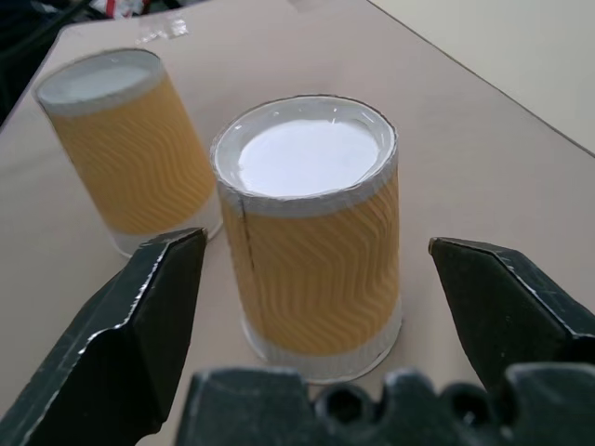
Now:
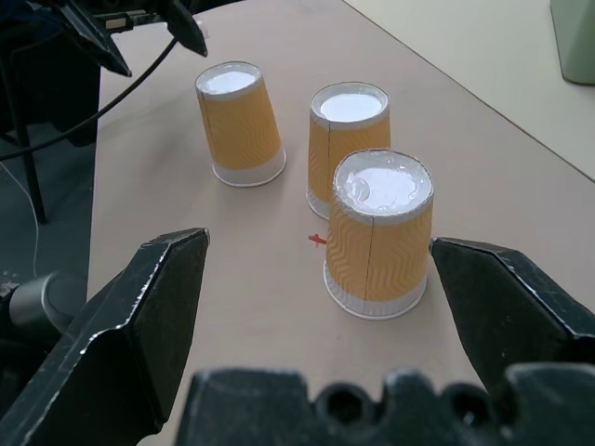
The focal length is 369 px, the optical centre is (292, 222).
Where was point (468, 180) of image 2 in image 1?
hidden
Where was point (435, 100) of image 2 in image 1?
[476, 132]
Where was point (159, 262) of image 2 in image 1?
on the gripper
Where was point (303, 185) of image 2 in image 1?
hidden
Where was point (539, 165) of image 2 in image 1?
out of view
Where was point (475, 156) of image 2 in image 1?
[544, 231]
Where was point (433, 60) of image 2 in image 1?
[473, 75]
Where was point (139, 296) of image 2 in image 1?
on the gripper
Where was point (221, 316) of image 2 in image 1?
out of view
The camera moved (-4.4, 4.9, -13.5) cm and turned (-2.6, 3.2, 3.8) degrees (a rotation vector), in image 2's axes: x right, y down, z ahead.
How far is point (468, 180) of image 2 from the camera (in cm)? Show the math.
Same point in image 1: hidden, so can't triangulate
Depth ~ 32.1 cm
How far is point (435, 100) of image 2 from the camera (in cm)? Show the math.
Same point in image 1: (476, 132)
Lens distortion: small
Corrected for the turn = (476, 132) rotated by (2.6, -3.2, -3.8) degrees = (446, 105)
Disparity in x = 446 - 435 = 11 px
Pixels from centre = 446 - 292 = 154 px
Depth = (focal length * move right - pixels from centre * move ahead) / disparity = (369 * (-4.4) - 154 * (-13.5)) / 11 = (-1623.6 - (-2079)) / 11 = 455.4 / 11 = 41.4 cm
